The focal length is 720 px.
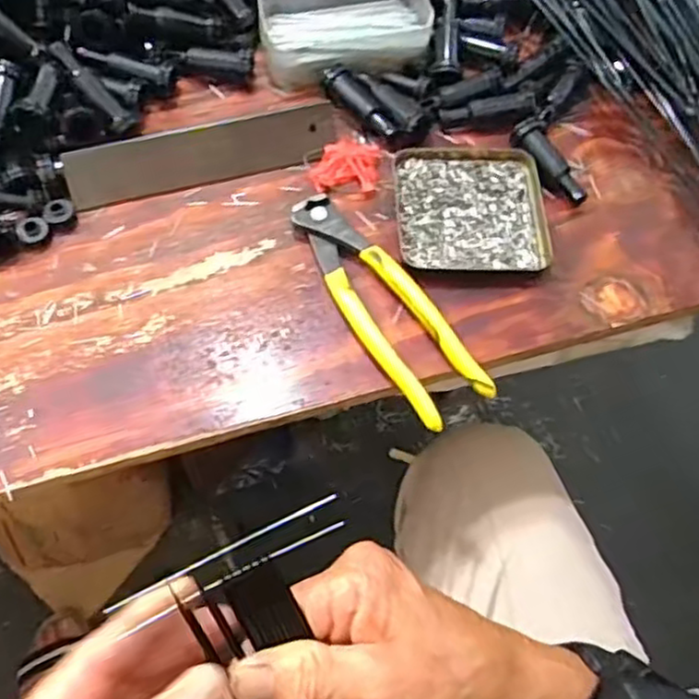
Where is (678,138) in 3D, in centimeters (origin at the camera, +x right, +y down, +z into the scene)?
(22.4, -14.4, 49.1)

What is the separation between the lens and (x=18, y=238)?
1.442 ft

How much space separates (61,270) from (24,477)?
0.129 meters

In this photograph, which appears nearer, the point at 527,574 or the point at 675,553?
the point at 527,574

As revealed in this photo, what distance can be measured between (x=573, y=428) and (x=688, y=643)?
0.364 meters

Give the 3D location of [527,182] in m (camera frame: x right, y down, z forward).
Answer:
(0.118, -0.111, 0.479)

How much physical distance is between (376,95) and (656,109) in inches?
7.73

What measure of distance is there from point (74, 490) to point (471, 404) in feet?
2.129

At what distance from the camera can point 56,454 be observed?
0.388 m

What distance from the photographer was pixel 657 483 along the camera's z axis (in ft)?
3.535

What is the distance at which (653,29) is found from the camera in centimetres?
49.2

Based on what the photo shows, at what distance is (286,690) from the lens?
0.917 ft

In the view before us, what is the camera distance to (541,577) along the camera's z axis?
50.7 cm

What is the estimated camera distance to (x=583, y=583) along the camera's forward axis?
0.511 meters

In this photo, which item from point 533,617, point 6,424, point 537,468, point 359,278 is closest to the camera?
point 6,424

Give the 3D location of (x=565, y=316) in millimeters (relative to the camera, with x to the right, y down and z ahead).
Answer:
(133, -20, 442)

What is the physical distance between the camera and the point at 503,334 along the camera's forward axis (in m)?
0.436

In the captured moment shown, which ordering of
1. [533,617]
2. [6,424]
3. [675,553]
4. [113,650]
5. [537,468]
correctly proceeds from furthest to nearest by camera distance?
[675,553]
[537,468]
[533,617]
[6,424]
[113,650]

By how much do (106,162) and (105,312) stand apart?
10.1 cm

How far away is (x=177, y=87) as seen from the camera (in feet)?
1.682

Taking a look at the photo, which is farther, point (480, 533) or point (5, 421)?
point (480, 533)

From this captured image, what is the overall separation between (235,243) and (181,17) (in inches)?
6.90

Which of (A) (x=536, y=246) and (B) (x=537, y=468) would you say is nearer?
(A) (x=536, y=246)
